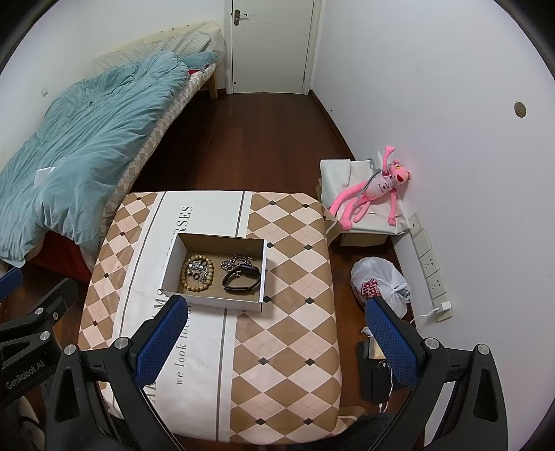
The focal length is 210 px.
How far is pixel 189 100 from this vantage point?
110.7cm

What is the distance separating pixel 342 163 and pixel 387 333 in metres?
1.047

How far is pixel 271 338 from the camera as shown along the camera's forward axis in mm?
359

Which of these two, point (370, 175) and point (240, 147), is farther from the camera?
point (240, 147)

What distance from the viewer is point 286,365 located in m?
0.332

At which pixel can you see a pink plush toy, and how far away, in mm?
(375, 191), 851 mm

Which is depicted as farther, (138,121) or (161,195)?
(138,121)

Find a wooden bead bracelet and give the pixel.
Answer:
(197, 273)

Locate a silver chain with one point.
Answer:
(235, 261)

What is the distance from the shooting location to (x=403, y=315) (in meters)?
0.731

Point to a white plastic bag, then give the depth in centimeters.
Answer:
(378, 284), 71.6 centimeters

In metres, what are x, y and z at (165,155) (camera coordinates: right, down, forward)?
(-0.807, -0.585, 1.342)

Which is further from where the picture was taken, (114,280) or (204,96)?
(204,96)

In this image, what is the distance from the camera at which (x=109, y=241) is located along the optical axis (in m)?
0.439

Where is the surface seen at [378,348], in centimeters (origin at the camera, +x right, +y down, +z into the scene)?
(38.3, 42.1, 65.3)

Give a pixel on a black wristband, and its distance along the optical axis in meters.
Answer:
(242, 279), 0.417 meters

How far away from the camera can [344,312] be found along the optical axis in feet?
2.696

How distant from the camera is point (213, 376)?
1.017 ft

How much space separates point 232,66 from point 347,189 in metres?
1.958

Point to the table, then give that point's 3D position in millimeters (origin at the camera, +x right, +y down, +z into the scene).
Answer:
(298,278), at (47, 86, 428)

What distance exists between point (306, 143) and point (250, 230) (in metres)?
1.253

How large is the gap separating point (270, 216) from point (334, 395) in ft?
1.360

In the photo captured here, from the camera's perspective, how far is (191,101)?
1.917m
